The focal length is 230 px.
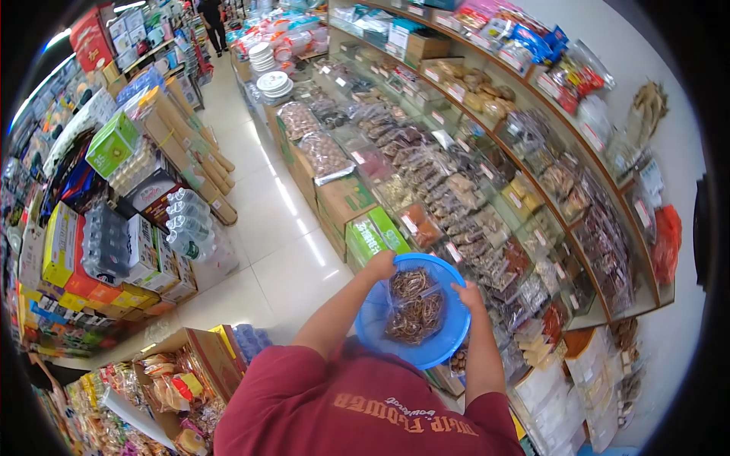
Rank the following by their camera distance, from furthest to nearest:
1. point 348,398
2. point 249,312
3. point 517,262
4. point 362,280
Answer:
point 249,312 > point 517,262 > point 362,280 > point 348,398

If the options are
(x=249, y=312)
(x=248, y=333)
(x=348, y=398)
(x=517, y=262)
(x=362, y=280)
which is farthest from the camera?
(x=249, y=312)

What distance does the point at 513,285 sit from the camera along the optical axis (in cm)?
81.8

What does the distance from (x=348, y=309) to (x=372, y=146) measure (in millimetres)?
975

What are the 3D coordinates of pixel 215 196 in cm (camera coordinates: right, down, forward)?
(-102.8, -27.5, 147.3)

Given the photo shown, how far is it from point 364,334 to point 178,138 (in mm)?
1523

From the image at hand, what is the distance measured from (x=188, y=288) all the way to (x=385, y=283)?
5.156 feet

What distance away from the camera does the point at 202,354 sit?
0.572 m

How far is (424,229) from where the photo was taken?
103.9 cm

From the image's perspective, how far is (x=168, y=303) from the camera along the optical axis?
1.410m

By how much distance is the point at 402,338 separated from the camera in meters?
0.697

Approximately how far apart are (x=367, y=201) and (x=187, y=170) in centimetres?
117.1

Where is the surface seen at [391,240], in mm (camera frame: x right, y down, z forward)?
(164, 30, 1052)

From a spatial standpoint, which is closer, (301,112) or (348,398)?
(348,398)

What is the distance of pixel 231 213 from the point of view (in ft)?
5.583

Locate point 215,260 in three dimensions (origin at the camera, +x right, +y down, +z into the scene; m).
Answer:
(-0.961, 0.183, 1.395)

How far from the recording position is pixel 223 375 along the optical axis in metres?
0.600

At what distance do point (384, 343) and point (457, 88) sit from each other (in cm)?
102.3

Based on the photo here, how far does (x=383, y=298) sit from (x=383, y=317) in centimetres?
6.3

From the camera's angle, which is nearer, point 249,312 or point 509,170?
point 509,170

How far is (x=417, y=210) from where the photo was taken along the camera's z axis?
42.50 inches

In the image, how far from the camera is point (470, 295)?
591 millimetres

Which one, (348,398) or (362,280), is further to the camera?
(362,280)
